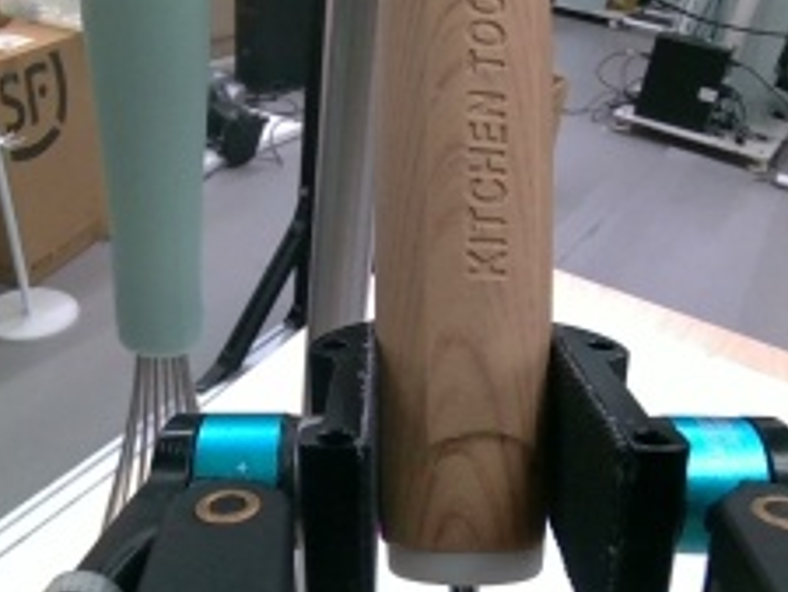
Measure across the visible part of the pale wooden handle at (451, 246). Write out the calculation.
True size ~ 2.4 cm
Edge pixels: (376, 246), (551, 246)
Size in pixels = 551 - 376 = 175 px
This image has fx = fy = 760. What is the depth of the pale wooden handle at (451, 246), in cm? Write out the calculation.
Depth = focal length * true size / size in pixels = 760 * 2.4 / 175 = 10.4 cm
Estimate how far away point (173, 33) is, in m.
0.152
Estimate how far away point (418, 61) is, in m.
0.096
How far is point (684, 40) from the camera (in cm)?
283.1
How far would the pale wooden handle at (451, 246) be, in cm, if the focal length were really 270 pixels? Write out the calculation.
Depth = focal length * true size / size in pixels = 270 * 2.4 / 175 = 3.7 cm
